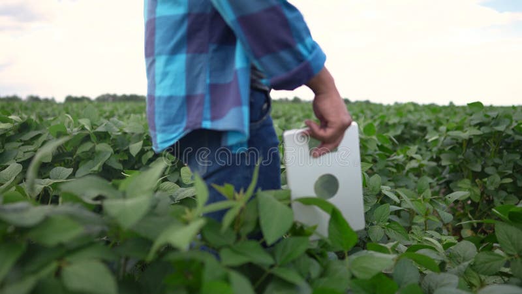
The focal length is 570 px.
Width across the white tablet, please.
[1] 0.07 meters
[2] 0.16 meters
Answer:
2
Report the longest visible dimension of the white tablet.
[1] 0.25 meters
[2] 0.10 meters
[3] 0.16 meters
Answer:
1
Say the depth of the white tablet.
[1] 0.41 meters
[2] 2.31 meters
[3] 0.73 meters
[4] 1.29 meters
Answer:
4
